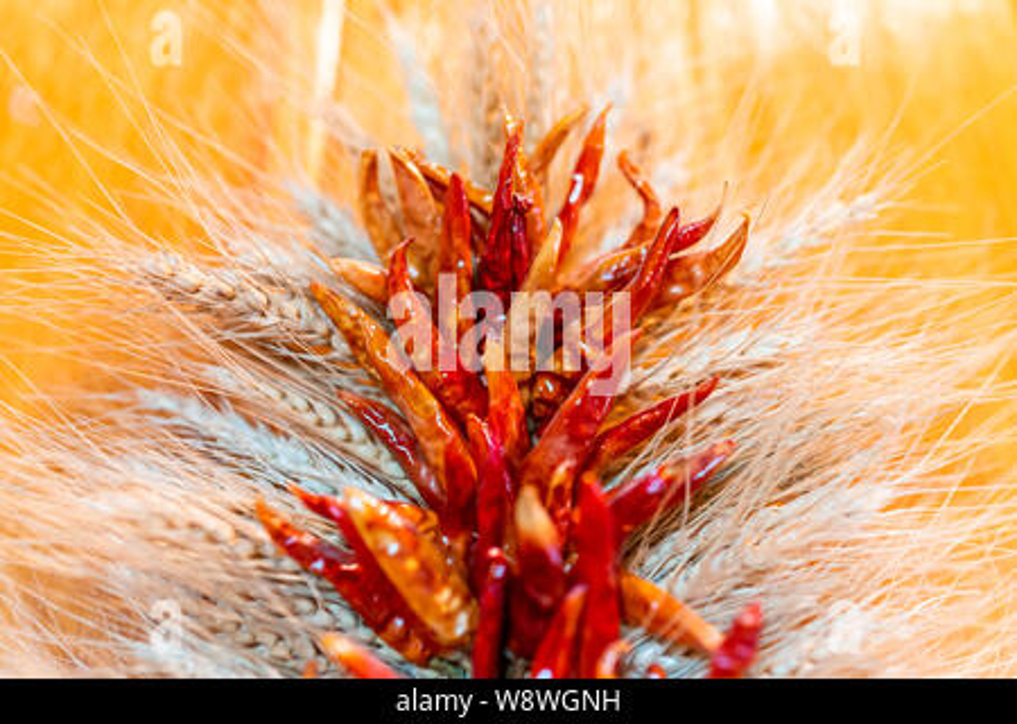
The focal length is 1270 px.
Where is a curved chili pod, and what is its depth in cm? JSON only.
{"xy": [419, 415], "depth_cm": 38.5}
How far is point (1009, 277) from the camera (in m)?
0.48
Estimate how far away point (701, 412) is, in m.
0.40
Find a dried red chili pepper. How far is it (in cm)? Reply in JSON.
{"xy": [595, 573], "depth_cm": 34.7}
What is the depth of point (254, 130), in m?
0.51
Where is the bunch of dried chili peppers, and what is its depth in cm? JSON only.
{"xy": [507, 433], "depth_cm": 38.3}
